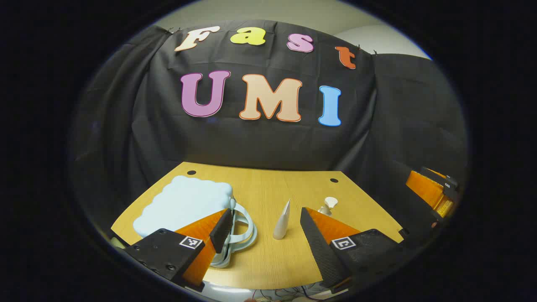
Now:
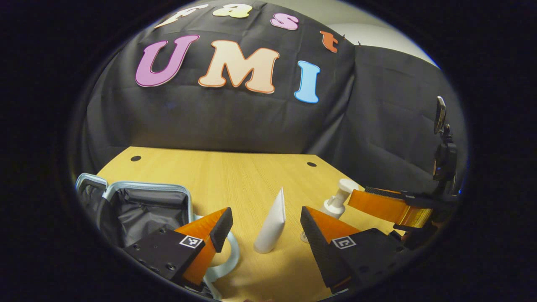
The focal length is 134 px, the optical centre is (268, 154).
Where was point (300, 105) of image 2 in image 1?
[324, 129]
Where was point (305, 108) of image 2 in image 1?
[329, 131]
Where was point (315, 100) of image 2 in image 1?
[338, 122]
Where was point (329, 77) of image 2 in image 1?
[350, 97]
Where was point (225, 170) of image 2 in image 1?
[262, 184]
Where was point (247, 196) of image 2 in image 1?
[276, 204]
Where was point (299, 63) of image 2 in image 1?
[321, 88]
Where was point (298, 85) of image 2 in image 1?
[322, 110]
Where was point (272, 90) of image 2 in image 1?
[298, 119]
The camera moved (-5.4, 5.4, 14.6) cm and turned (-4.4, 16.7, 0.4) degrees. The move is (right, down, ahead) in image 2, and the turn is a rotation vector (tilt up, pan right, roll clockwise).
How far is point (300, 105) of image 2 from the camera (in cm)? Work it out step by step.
Match in image 1: (324, 129)
Lens distortion: too large to triangulate
Estimated depth ≈ 63.4 cm
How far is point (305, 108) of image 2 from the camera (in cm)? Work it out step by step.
Match in image 1: (329, 131)
Lens distortion: too large to triangulate
Estimated depth ≈ 64.7 cm
